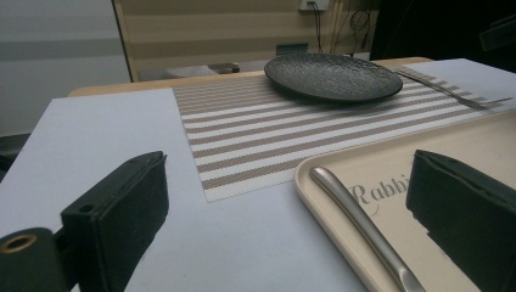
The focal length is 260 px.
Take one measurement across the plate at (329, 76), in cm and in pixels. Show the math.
Real size ≈ 20.1 cm
Opposite edges: (264, 68), (402, 86)
Size in the image = √((402 - 264)² + (86 - 68)²) = 139 px
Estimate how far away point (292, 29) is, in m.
1.497
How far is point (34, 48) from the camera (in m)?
1.083
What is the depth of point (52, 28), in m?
1.071
